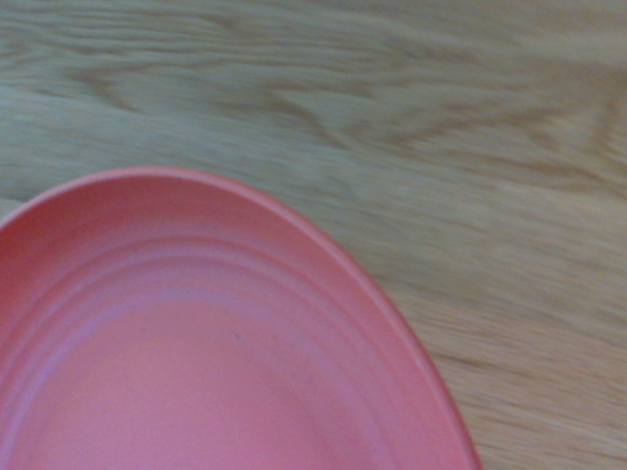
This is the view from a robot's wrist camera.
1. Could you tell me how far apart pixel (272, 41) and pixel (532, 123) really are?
About 11.6 cm apart.
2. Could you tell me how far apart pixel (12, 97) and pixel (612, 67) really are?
About 26.2 cm apart.
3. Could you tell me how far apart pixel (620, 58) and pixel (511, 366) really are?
About 12.3 cm apart.
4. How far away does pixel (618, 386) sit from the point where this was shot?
I'd say 26.0 cm.
